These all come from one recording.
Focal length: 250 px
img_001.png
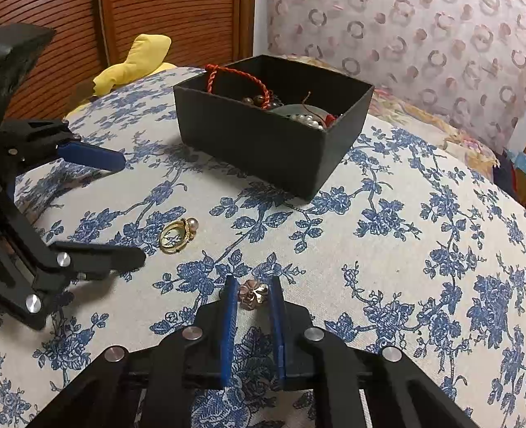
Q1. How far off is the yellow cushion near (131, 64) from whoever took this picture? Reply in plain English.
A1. The image puts the yellow cushion near (131, 64) at a depth of 19.2 inches.

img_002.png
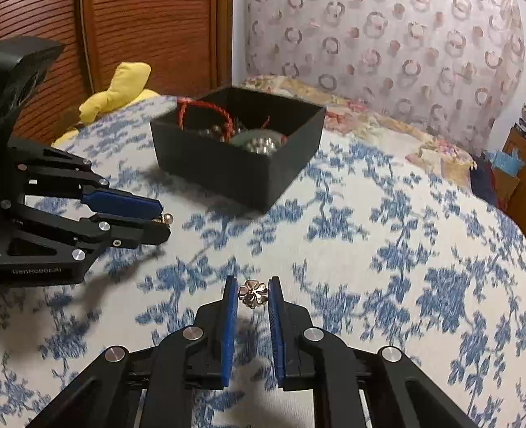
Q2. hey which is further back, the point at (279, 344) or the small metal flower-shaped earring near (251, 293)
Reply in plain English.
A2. Between the point at (279, 344) and the small metal flower-shaped earring near (251, 293), the greater distance from the camera belongs to the small metal flower-shaped earring near (251, 293).

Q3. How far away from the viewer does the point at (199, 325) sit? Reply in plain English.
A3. Relative to the camera, the point at (199, 325) sits at a depth of 3.3 inches.

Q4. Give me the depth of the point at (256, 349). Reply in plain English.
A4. The depth of the point at (256, 349) is 5.1 inches.

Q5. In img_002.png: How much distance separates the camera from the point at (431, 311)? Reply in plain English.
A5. The point at (431, 311) has a depth from the camera of 5.7 inches.

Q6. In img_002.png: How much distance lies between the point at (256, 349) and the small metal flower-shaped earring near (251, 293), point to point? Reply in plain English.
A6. The point at (256, 349) and the small metal flower-shaped earring near (251, 293) are 1.5 inches apart.

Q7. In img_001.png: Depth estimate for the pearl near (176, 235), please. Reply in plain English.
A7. Along the camera's viewing axis, the pearl near (176, 235) is 5.9 inches out.

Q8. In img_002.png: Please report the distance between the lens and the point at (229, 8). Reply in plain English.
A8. The point at (229, 8) lies at roughly 61.9 inches from the camera.

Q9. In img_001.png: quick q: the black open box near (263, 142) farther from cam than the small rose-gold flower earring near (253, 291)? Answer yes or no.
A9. yes

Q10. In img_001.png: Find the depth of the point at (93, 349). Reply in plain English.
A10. The point at (93, 349) appears at a camera distance of 3.8 inches.

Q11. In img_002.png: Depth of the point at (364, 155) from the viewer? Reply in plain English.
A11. The point at (364, 155) sits 11.4 inches from the camera.

